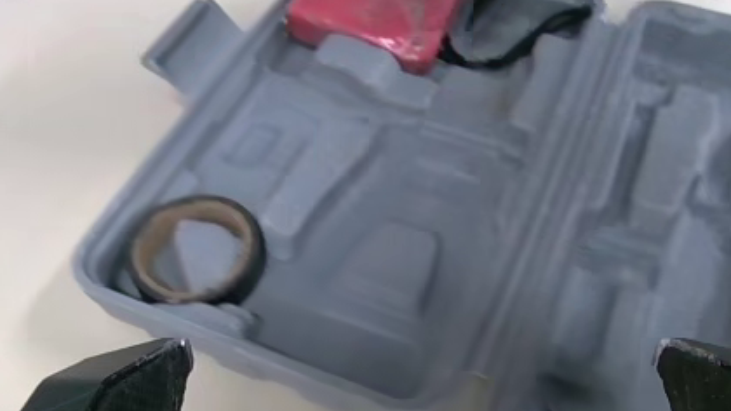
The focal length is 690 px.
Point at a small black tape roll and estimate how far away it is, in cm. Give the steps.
Location: (225, 213)
Edges: (129, 249), (265, 249)
Size in the image = 265 − 129 = 136 px
Real size ≈ 4.3 cm
Distance from the camera = focal length × real size / size in the image = 690 × 4.3 / 136 = 21.8 cm
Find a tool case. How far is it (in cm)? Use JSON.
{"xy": [538, 218], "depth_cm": 21.6}
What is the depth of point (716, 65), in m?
0.259
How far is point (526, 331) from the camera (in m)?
0.196
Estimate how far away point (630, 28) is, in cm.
25.5
